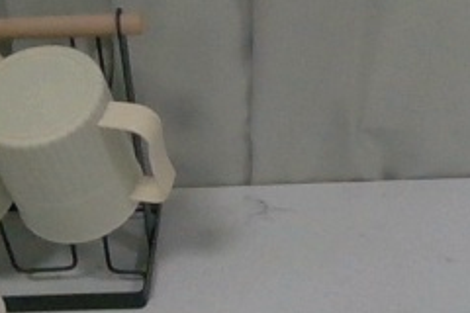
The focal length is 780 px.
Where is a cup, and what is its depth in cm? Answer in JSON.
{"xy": [49, 122], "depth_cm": 41.0}
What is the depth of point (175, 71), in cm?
56.0
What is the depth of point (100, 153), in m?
0.431
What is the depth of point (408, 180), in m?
0.639
